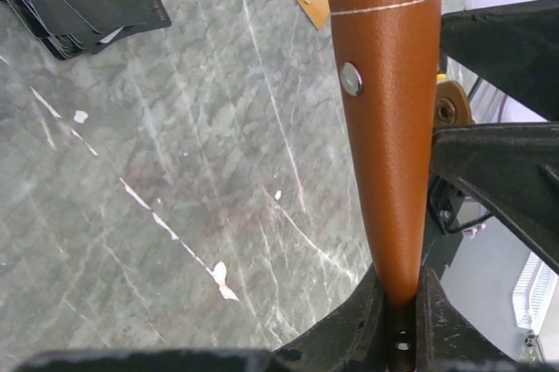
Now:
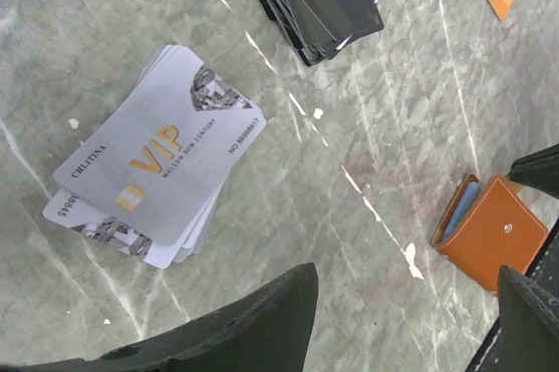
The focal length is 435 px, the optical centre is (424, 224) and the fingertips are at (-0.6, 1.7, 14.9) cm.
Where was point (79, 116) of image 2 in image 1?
out of view
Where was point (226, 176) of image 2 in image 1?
out of view
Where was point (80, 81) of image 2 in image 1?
out of view
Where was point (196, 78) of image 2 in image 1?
out of view
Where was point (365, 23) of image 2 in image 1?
[141, 16]
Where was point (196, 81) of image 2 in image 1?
out of view
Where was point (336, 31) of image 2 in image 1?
[97, 21]
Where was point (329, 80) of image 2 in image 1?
[96, 79]
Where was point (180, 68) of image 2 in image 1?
out of view
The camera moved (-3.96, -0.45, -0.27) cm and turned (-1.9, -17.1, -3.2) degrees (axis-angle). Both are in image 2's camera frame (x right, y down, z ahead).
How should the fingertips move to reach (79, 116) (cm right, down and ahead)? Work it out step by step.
Same point in image 1: out of view, so can't triangulate
Depth by eye ≈ 20.0 cm
Right of the camera ≈ -16.1 cm
Down from the camera ≈ -5.0 cm
Offset = (right, down, depth) - fingertips = (-16.1, -5.0, 20.0) - (-0.6, 1.7, 14.9) = (-15.5, -6.7, 5.1) cm
Between the fingers? no
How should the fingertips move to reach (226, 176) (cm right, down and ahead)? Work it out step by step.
Same point in image 1: out of view, so can't triangulate
Depth by eye ≈ 23.0 cm
Right of the camera = (x - centre x) · depth / focal length = (226 - 424) · 23.0 / 435 = -10.5 cm
Down from the camera = (y - centre y) · depth / focal length = (176 - 224) · 23.0 / 435 = -2.5 cm
Offset = (right, down, depth) - fingertips = (-10.5, -2.5, 23.0) - (-0.6, 1.7, 14.9) = (-9.9, -4.2, 8.1) cm
Between the fingers? no
